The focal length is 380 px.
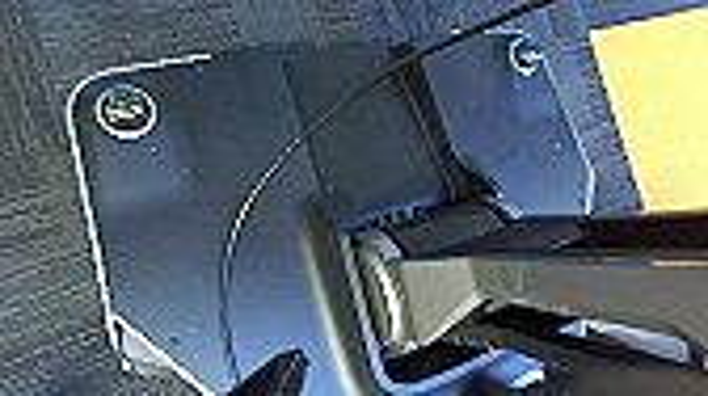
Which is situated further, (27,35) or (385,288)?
(27,35)

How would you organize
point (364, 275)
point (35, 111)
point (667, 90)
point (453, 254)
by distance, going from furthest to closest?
1. point (667, 90)
2. point (35, 111)
3. point (364, 275)
4. point (453, 254)

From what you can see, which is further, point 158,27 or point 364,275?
point 158,27

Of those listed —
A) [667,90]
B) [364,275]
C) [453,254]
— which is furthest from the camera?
[667,90]

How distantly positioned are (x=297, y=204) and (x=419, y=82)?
251mm

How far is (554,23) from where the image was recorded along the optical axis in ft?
3.310

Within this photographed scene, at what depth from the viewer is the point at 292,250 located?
0.403 meters

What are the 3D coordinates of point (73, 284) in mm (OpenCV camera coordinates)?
(-419, 116, 572)

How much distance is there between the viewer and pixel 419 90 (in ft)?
1.713

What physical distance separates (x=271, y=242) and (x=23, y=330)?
0.443 meters

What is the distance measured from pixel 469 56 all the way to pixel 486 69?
0.031m

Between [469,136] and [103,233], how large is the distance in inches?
17.41

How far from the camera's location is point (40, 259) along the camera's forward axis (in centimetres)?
55.8

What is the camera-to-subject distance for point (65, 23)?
1.924 ft

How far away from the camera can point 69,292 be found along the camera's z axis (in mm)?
569

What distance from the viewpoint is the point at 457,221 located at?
389 mm

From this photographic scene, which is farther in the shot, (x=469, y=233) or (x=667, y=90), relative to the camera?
(x=667, y=90)

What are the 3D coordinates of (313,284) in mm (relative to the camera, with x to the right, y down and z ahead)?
(-37, 80, 399)

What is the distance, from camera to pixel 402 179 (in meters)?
0.494

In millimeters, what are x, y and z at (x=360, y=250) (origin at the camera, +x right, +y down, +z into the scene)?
(11, 42, 377)

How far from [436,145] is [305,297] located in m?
0.272

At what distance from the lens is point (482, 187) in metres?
0.497

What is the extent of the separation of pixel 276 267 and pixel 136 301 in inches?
5.19
